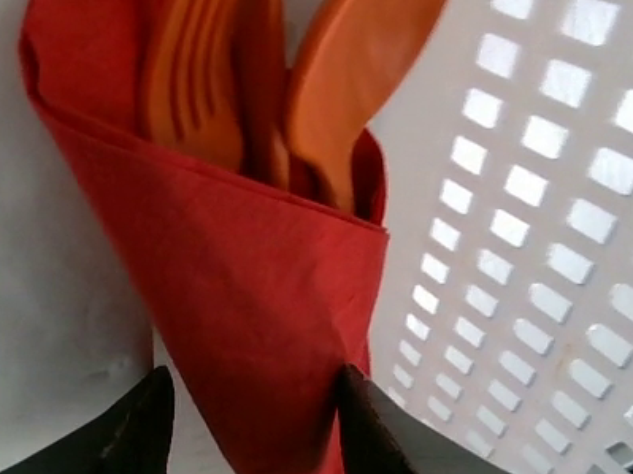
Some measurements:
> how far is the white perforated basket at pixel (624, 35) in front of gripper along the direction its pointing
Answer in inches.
0.3 in
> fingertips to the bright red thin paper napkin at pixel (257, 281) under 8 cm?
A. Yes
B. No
A. Yes
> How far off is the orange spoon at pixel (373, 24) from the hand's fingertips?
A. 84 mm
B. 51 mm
A. 84 mm
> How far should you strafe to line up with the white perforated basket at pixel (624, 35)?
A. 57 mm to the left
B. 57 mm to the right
B. 57 mm to the right
